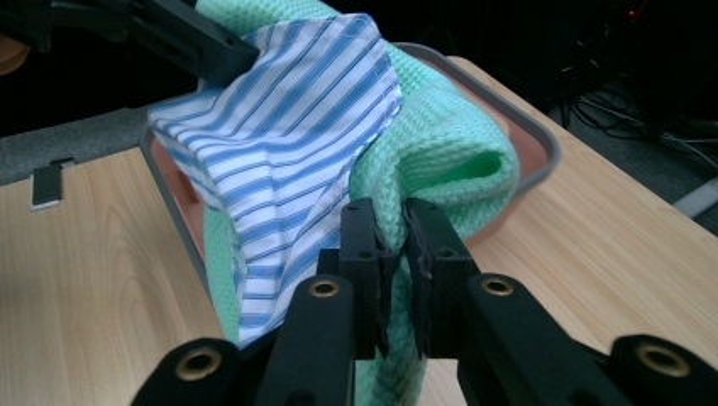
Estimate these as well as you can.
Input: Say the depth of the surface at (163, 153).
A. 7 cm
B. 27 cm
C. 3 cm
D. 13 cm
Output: B.
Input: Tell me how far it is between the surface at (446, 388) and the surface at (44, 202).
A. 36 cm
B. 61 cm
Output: A.
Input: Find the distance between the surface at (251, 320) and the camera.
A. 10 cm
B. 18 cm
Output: A.
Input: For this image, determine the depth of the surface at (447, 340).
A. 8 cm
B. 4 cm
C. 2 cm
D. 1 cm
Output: A.
